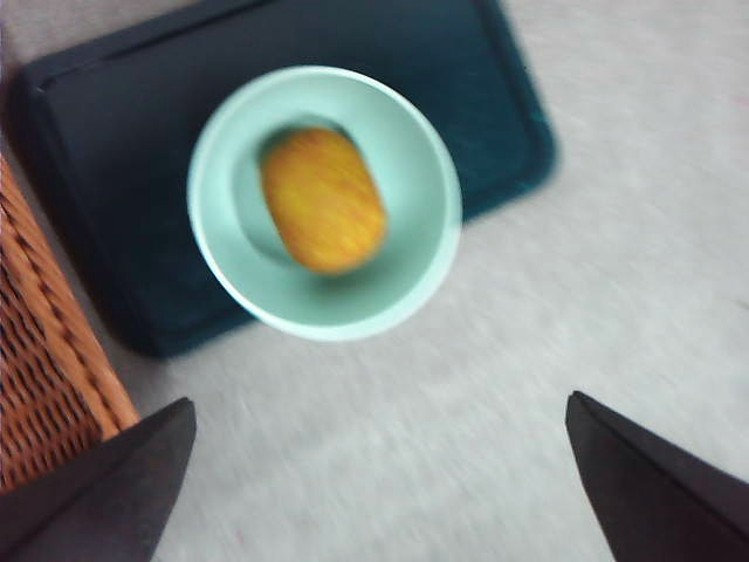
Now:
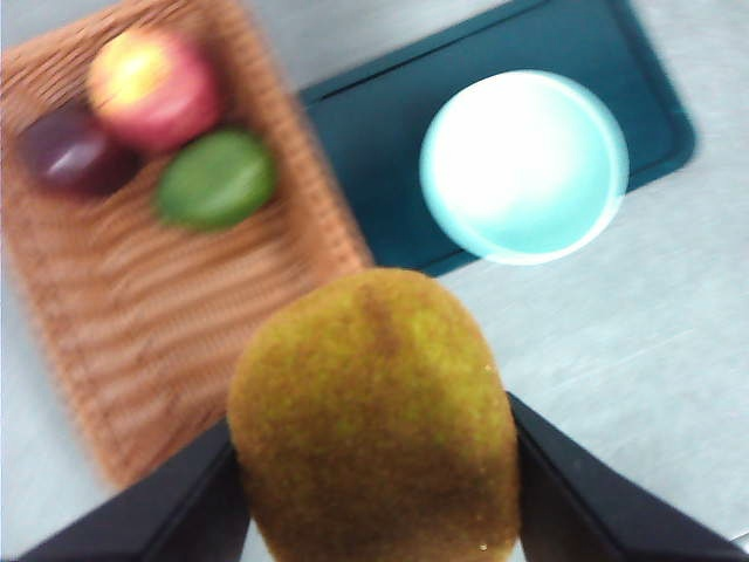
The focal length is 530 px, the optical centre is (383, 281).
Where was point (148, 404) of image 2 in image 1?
out of view
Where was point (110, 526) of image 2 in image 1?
on the gripper
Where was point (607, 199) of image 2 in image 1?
[442, 240]
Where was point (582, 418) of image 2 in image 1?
[417, 495]
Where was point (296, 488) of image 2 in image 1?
out of view
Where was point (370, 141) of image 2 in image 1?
[132, 139]
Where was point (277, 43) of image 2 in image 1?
out of view
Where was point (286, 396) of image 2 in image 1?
moved
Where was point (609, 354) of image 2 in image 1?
[450, 415]
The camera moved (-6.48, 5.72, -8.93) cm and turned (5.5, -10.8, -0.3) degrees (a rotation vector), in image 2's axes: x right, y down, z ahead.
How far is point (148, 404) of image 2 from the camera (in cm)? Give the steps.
Same point in image 1: out of view, so can't triangulate
Depth ≈ 35.9 cm
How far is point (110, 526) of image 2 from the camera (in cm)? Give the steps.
Same point in image 1: it moves with the camera, so can't triangulate
Depth ≈ 7.4 cm
